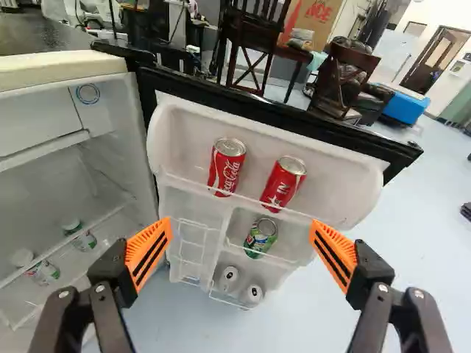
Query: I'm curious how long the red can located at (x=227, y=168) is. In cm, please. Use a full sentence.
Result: Measured end to end, the red can located at (x=227, y=168) is approximately 10.8 centimeters.
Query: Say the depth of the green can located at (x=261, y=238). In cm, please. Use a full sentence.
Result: The green can located at (x=261, y=238) has a depth from the camera of 41.0 centimeters.
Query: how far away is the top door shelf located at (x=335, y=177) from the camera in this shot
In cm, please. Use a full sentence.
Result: The range from the camera to the top door shelf located at (x=335, y=177) is 33.3 centimeters.
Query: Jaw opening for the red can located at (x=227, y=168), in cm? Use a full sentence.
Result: For the red can located at (x=227, y=168), the width is 5.2 centimeters.
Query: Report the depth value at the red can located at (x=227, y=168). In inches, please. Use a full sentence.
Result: The red can located at (x=227, y=168) is at a depth of 11.4 inches.
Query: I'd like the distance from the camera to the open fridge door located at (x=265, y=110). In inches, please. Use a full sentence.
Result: From the lens, the open fridge door located at (x=265, y=110) is about 11.0 inches away.
